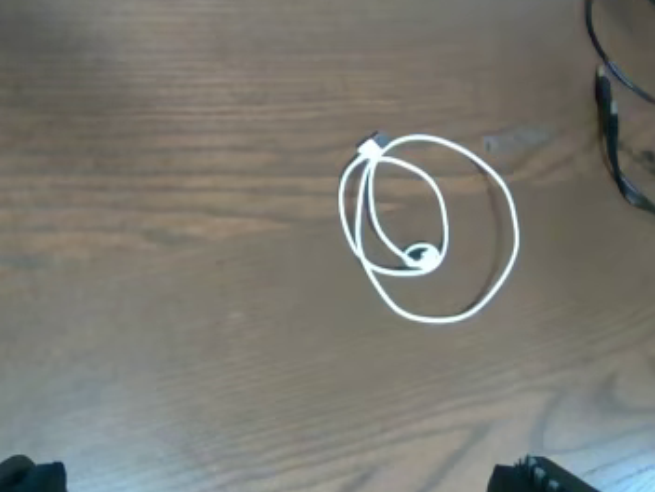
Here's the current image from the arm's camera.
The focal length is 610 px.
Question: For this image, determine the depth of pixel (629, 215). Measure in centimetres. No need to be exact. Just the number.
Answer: 62

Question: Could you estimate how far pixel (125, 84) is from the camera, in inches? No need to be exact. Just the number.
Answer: 15

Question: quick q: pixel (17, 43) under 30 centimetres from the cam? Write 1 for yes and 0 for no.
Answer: 0

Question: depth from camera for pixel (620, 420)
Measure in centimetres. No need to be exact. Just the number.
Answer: 55

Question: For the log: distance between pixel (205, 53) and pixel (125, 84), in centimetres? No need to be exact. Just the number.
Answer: 6

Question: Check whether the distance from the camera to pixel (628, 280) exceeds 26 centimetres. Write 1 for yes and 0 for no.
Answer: 1

